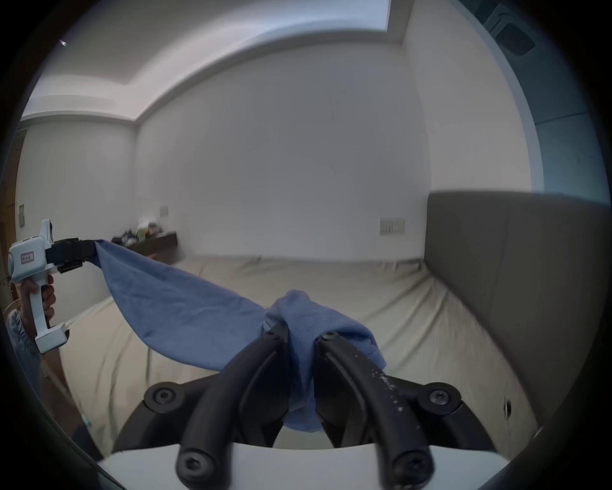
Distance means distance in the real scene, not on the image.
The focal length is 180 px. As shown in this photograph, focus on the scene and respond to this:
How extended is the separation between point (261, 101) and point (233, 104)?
27.2cm

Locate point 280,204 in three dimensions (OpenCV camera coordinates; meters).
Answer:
(-0.188, -0.299, 1.280)

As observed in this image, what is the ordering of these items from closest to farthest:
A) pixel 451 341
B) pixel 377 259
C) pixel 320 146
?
pixel 451 341
pixel 320 146
pixel 377 259

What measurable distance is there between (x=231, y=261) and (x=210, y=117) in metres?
1.31

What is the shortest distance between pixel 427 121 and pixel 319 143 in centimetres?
79.3

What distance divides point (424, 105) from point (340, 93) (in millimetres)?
609

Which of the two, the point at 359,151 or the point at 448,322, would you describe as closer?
the point at 448,322

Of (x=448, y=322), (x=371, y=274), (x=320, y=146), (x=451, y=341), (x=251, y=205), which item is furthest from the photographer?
(x=251, y=205)

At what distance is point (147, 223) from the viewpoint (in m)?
1.67

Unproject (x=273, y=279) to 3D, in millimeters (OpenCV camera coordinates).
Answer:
(-193, 198, 1024)

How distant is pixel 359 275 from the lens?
101.6 centimetres

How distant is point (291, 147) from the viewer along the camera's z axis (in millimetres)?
1158

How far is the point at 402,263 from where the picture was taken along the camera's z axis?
3.726ft

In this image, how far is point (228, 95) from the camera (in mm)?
1129

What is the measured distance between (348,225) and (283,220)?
47.2 centimetres

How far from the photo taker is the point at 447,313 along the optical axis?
556 millimetres

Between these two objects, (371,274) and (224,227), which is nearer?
(371,274)

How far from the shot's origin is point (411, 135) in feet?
3.12

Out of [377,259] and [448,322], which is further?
[377,259]

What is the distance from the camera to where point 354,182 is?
1.13m

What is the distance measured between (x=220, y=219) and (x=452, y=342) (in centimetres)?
167.1

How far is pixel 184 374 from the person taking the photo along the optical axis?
1.172 feet

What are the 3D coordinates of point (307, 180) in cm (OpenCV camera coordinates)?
(0.5, -45.1, 119.5)
